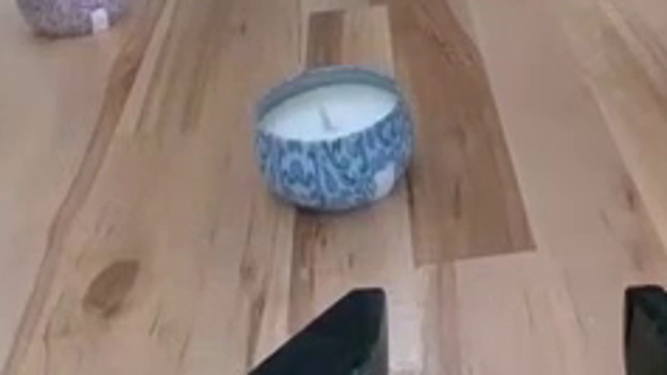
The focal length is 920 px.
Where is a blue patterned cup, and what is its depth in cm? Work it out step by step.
Location: (333, 119)
Edges: (257, 139), (412, 139)
Apparent size = 412 − 257 = 155 px
True size ≈ 5.9 cm
Distance = focal length × true size / apparent size = 920 × 5.9 / 155 = 35.0 cm
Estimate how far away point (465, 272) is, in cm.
32.3
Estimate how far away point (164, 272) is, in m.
0.338
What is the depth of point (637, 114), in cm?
39.9
